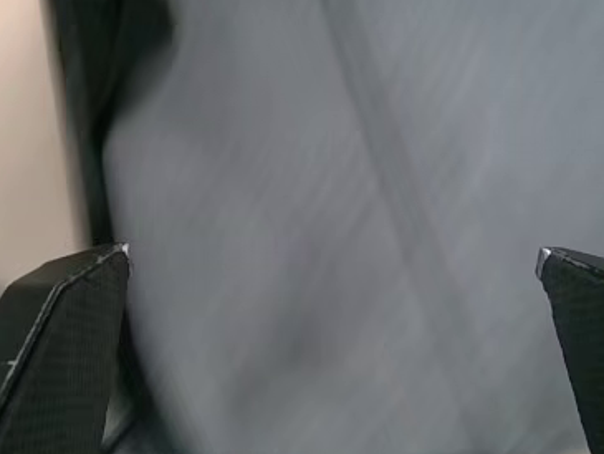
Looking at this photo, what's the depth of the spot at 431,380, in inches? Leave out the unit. 6.8
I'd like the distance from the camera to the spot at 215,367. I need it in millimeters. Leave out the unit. 181
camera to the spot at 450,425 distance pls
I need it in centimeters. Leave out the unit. 17.0
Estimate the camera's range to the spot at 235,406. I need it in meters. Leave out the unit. 0.177
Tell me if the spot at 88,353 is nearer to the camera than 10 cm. yes
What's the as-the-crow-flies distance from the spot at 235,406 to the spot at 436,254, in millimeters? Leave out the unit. 69
